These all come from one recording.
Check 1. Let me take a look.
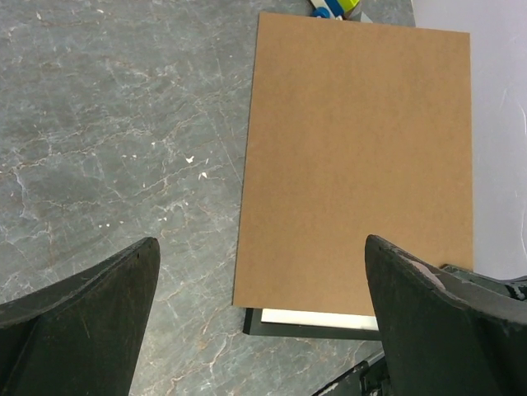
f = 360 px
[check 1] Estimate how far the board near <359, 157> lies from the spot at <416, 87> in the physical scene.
~13.0cm
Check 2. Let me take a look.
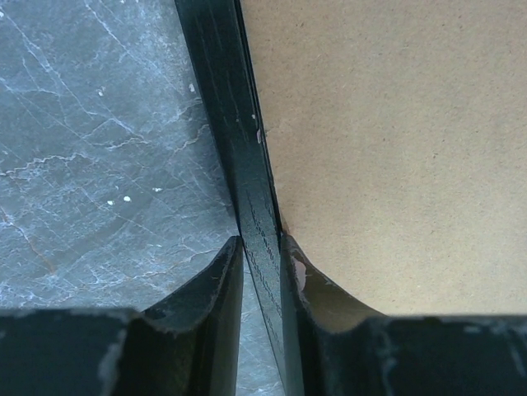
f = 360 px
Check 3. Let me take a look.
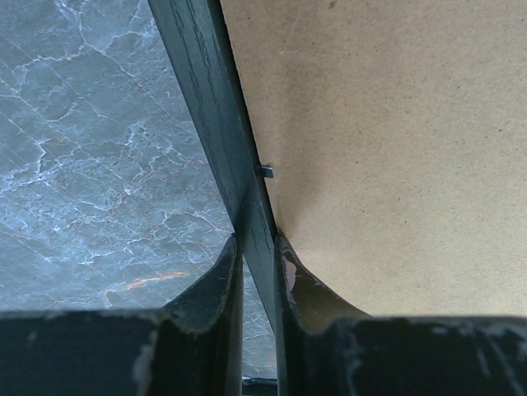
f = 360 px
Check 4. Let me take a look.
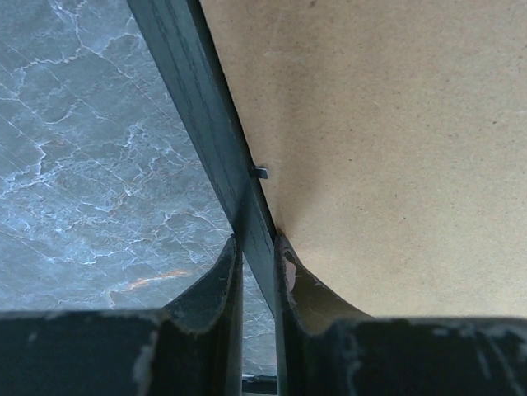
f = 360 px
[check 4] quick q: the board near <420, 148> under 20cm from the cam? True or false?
True
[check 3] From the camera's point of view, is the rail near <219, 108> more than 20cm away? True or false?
False
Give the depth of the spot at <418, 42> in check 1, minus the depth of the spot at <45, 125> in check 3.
36.1cm
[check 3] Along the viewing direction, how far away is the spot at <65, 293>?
~24.7cm
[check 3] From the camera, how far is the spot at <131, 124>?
~13.1cm
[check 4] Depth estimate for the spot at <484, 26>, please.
~8.7cm
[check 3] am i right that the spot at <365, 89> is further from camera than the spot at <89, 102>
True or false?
False
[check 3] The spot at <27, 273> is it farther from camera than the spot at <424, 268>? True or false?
True
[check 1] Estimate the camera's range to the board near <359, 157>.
~47.9cm
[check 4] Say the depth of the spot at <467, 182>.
~12.3cm
